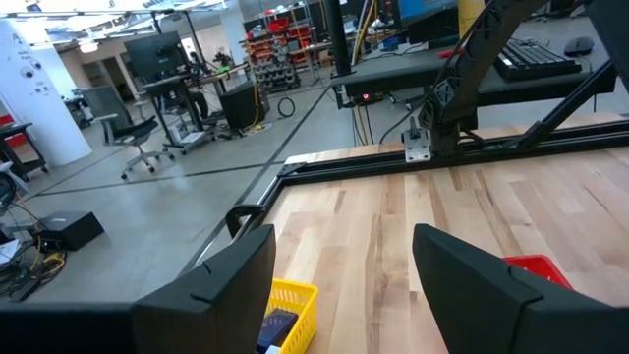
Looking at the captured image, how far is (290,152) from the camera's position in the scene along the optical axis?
10.893 ft

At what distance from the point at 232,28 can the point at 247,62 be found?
61.9cm

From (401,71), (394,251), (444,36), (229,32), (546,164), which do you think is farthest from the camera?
(229,32)

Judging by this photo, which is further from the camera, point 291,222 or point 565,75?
point 565,75

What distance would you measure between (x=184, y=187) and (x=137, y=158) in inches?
51.56

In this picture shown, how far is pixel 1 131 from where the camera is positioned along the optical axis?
171.09 inches

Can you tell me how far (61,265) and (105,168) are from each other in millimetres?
2416

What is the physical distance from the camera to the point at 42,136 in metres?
4.746

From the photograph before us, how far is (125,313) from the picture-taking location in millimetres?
36

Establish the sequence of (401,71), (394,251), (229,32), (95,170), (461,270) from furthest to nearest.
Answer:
(229,32) > (95,170) > (401,71) > (394,251) > (461,270)

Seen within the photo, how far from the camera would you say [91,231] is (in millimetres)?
2681

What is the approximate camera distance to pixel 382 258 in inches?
17.75

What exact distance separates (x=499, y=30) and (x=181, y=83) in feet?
13.208

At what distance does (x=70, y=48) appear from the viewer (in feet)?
16.241

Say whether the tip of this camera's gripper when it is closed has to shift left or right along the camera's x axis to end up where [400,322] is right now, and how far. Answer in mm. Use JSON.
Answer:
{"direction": "right", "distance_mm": 83}

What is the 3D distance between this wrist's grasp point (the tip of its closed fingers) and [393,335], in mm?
283

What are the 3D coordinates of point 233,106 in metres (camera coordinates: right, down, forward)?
(-1.115, -0.973, 4.222)

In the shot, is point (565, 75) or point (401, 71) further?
point (401, 71)

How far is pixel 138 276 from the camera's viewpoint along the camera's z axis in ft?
6.702

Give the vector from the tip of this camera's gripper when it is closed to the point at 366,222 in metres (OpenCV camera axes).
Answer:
(0.072, 0.053, 0.426)

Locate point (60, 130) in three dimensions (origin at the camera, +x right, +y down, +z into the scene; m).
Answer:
(-3.924, -0.759, 4.808)

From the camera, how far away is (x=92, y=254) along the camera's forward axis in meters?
2.444

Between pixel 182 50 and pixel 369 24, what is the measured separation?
334.4 centimetres

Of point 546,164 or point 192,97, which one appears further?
point 192,97

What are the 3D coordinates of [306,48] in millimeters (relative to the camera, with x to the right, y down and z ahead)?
(-190, -2219, 5369)

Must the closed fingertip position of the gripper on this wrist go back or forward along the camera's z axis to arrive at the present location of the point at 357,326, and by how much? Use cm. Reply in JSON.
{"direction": "forward", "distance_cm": 25.1}

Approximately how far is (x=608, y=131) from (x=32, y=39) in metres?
6.595
